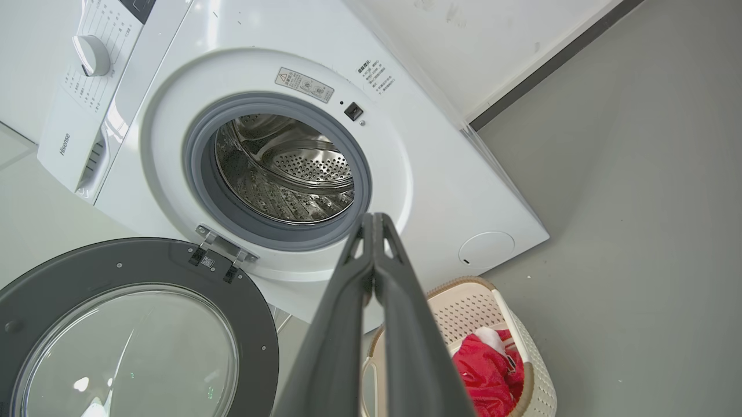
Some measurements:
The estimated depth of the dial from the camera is 387 millimeters.
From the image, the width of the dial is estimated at 38 millimeters.
